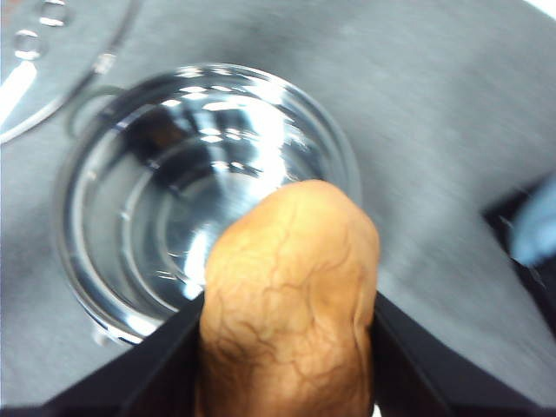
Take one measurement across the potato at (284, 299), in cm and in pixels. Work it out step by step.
Physical span ≈ 4.1 cm
Edge pixels: (205, 295), (374, 304)
Span in pixels = √((374 - 205)² + (304 - 295)²) = 169 px
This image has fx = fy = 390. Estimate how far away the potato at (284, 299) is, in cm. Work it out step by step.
Distance = focal length · physical span / span in pixels = 390 · 4.1 / 169 = 9.5 cm
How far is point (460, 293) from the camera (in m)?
0.417
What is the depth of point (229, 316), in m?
0.087
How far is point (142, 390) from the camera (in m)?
0.073
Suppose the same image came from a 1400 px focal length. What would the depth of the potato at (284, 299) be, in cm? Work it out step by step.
Distance = focal length · physical span / span in pixels = 1400 · 4.1 / 169 = 34.0 cm
